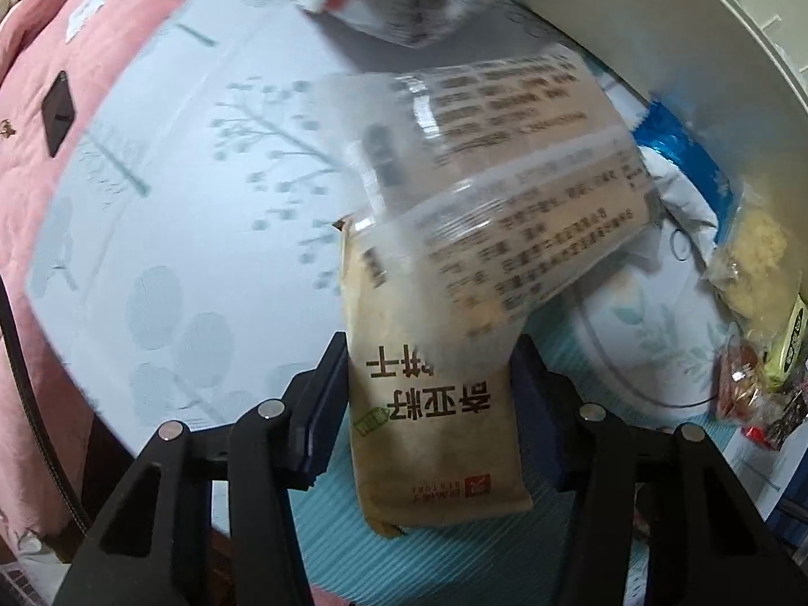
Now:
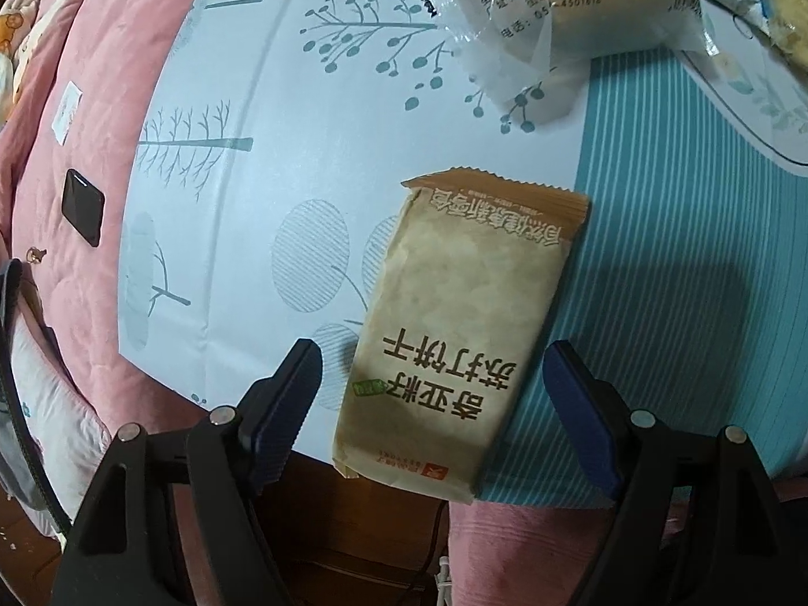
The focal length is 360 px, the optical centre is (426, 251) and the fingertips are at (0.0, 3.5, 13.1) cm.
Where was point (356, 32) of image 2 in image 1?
[254, 128]
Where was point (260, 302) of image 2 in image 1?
[116, 320]
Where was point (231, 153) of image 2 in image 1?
[132, 192]
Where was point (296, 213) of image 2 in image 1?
[155, 272]
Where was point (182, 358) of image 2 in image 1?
[61, 326]
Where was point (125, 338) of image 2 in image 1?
[30, 282]
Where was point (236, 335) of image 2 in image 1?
[98, 333]
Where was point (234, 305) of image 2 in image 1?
[101, 311]
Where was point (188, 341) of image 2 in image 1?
[68, 316]
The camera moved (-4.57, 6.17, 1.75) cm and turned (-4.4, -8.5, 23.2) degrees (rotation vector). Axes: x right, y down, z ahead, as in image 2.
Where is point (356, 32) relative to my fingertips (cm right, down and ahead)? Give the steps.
Match in image 1: (254, 128)
Lens distortion: too large to triangulate
Estimated depth ≈ 13.6 cm
Right of the camera ≈ -3.1 cm
Down from the camera ≈ -9.8 cm
Offset = (right, down, depth) − fingertips = (-3.1, -9.8, 13.6) − (0.0, 3.5, 13.1) = (-3.1, -13.3, 0.5) cm
If I closed now, would that point be between the fingertips? no
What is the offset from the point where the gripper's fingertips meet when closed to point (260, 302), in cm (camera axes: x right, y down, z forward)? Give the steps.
Match in image 1: (116, 320)
Lens distortion: too large to triangulate
Estimated depth ≈ 14.3 cm
Right of the camera ≈ -7.2 cm
Down from the camera ≈ 2.2 cm
Offset = (right, down, depth) − fingertips = (-7.2, 2.2, 14.3) − (0.0, 3.5, 13.1) = (-7.2, -1.3, 1.2) cm
If I closed now, would that point be between the fingertips? no
